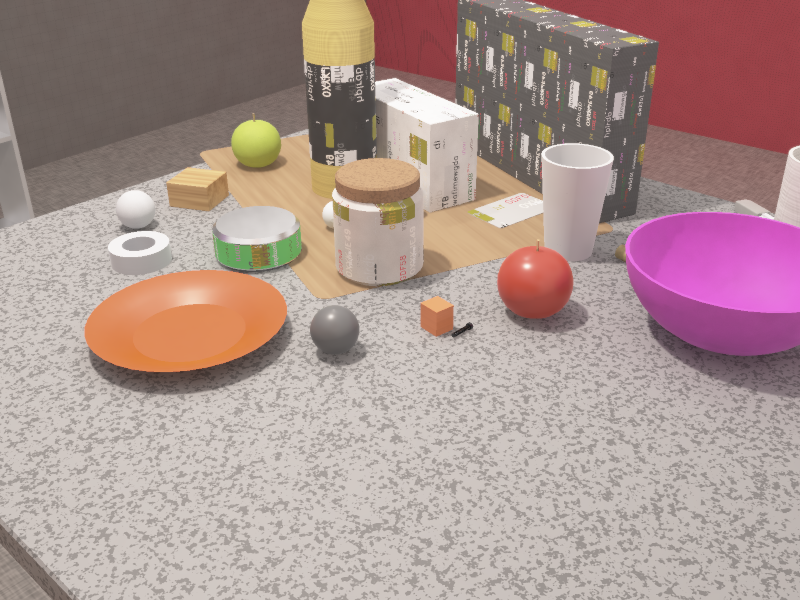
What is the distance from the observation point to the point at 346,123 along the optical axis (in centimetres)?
94.4

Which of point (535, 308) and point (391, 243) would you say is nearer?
point (535, 308)

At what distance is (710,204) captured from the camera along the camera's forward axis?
968mm

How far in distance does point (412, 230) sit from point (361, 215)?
51 mm

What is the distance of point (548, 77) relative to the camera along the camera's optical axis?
3.063 ft

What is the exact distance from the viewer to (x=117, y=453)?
0.61 meters

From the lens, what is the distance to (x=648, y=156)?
12.152 feet

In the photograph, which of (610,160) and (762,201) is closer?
(610,160)

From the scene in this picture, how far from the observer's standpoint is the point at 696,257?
31.12 inches

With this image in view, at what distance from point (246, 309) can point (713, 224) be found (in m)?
0.42

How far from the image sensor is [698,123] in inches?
153.97

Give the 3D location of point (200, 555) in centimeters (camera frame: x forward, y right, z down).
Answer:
(52.4, -11.9, 15.2)

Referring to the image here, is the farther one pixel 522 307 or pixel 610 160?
pixel 610 160

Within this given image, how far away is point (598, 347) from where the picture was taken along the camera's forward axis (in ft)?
2.36

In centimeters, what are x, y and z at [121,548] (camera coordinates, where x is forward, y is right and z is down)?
(52.9, -16.8, 15.0)

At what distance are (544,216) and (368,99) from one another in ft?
0.79

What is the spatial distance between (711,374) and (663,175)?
3.00 m
